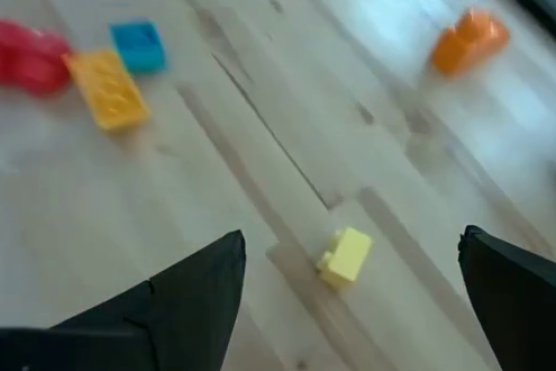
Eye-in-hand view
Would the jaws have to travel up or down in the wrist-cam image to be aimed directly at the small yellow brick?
down
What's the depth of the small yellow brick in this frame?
24 cm
